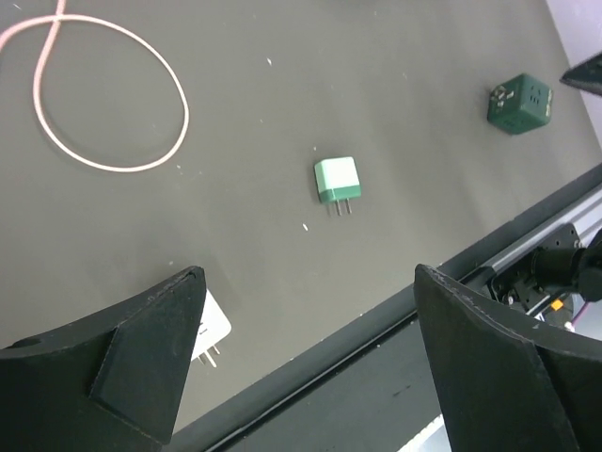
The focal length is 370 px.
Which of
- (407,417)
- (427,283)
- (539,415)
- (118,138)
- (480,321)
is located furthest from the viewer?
(407,417)

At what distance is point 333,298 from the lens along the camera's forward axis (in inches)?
16.05

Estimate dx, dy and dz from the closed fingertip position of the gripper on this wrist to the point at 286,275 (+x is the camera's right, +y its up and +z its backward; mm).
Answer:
(-22, -32, -240)

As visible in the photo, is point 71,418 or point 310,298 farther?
point 310,298

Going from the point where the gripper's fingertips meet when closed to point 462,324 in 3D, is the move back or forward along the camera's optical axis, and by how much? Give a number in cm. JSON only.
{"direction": "back", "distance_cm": 4.9}

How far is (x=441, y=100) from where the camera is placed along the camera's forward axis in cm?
49.3

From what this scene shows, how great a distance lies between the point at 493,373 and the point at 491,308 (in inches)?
0.72

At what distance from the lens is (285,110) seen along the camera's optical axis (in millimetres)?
405

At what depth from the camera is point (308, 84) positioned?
41.9cm

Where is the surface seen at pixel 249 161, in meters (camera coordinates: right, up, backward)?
(-0.059, 0.068, -0.385)

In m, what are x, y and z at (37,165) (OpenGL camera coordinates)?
(-0.231, 0.053, -0.312)

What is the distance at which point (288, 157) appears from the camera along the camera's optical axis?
15.81 inches

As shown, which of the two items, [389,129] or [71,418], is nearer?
[71,418]

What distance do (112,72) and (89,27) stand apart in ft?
0.14

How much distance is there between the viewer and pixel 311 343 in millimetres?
394

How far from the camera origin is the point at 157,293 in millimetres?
110

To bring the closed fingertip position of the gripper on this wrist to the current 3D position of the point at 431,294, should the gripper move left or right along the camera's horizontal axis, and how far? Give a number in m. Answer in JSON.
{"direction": "right", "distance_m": 0.042}

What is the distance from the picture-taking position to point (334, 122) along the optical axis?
0.43m

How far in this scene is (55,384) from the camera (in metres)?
0.06

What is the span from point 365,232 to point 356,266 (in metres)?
0.04

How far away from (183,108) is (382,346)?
336 millimetres

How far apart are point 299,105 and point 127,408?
37.3 centimetres

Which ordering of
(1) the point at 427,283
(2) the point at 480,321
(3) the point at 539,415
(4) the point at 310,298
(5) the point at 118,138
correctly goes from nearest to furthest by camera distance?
(3) the point at 539,415
(2) the point at 480,321
(1) the point at 427,283
(5) the point at 118,138
(4) the point at 310,298

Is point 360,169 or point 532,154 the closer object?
point 360,169

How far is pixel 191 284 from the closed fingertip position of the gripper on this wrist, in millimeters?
46

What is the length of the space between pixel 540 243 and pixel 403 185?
9.64 inches

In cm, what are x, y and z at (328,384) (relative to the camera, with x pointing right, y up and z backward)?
(2.5, -17.0, -39.5)
